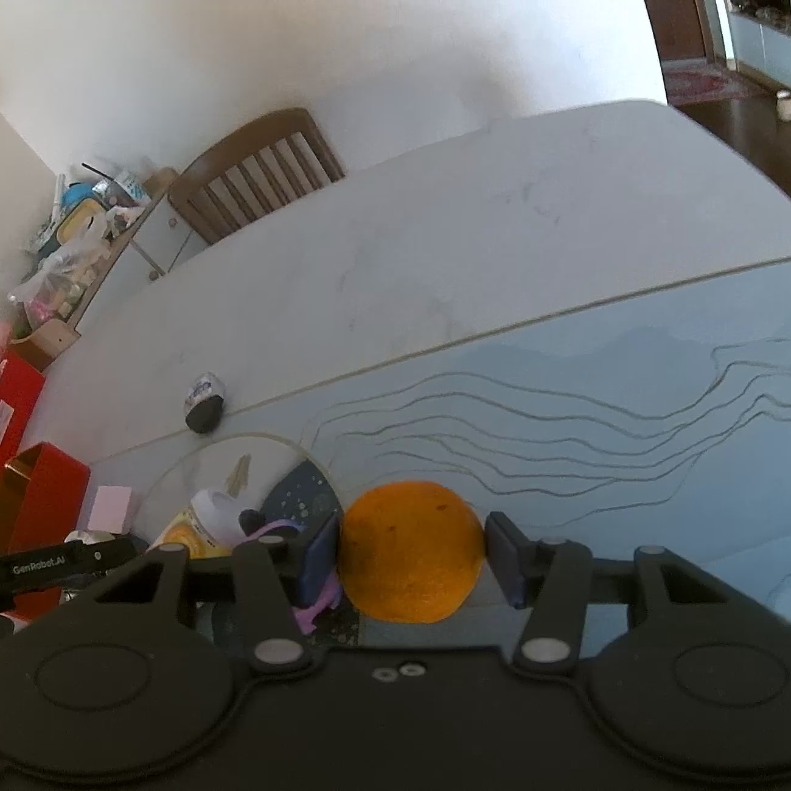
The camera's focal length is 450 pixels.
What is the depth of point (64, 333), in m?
0.662
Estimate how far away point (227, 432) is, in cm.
30.9
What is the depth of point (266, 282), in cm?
39.9
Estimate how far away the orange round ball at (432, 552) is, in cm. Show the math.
True size ≈ 4.1 cm
Endpoints: (339, 552), (484, 552)
Apparent size = 484 - 339 = 145 px
Depth = focal length * true size / apparent size = 450 * 4.1 / 145 = 12.7 cm
